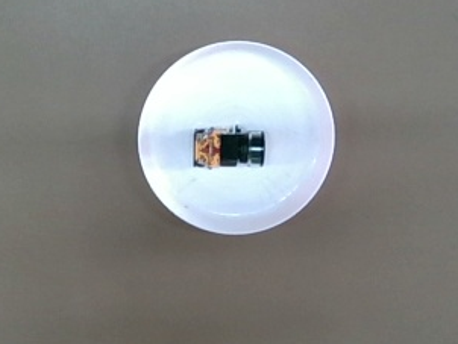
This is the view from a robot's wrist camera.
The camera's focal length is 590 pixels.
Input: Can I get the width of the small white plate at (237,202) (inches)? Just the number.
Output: 7.3
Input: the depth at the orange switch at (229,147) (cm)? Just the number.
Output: 54.5
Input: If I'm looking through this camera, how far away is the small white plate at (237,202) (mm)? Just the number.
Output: 586
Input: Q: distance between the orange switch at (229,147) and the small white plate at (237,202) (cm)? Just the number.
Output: 6.8
